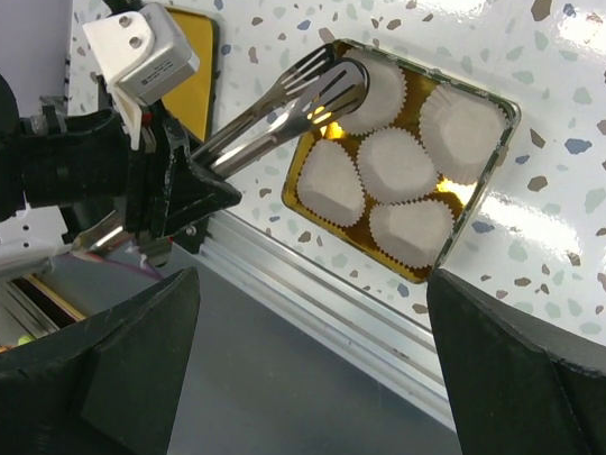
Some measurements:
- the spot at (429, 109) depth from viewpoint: 384 mm
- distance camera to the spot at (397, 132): 398 mm
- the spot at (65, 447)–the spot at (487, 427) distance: 84 mm
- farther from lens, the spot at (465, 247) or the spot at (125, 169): the spot at (465, 247)
